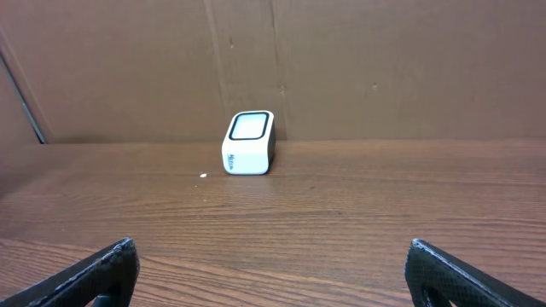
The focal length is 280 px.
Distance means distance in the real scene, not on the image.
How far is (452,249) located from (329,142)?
1.117 feet

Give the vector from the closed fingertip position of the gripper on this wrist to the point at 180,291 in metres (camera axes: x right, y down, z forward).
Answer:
(-0.101, 0.122, 0.215)

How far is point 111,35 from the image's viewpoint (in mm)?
679

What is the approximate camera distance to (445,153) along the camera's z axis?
511mm

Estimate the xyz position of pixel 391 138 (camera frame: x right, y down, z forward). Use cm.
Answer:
(26.0, -3.0, 59.5)

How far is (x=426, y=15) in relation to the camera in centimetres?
48.3

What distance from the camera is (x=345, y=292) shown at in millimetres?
284

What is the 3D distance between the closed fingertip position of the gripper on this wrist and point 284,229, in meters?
0.295

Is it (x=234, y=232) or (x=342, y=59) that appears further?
(x=342, y=59)

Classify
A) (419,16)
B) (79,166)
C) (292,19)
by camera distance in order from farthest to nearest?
(79,166)
(292,19)
(419,16)

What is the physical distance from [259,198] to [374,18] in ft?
1.274

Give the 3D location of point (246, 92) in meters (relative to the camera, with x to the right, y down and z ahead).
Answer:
(-0.055, -0.139, 0.643)

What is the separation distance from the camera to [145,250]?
0.378 metres

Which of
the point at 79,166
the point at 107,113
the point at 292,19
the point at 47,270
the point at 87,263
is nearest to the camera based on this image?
the point at 87,263

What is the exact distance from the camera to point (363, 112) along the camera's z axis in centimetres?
58.9

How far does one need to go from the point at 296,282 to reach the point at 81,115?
83.6cm

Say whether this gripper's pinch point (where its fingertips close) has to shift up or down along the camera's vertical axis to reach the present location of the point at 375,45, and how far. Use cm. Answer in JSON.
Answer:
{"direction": "up", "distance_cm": 23.9}

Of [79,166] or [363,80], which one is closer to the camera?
[363,80]

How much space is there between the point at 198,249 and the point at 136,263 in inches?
11.41

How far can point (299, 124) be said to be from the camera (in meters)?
0.642

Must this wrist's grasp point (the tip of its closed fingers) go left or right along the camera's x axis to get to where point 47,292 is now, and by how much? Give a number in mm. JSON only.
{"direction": "left", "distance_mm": 49}

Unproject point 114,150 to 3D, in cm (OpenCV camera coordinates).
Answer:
(-42.6, -0.5, 75.3)

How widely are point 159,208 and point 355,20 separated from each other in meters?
0.492

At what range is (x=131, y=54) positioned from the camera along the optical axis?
687 mm

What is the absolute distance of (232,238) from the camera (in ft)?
1.245

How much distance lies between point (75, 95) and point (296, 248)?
804mm

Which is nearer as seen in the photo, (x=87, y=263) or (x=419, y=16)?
(x=87, y=263)
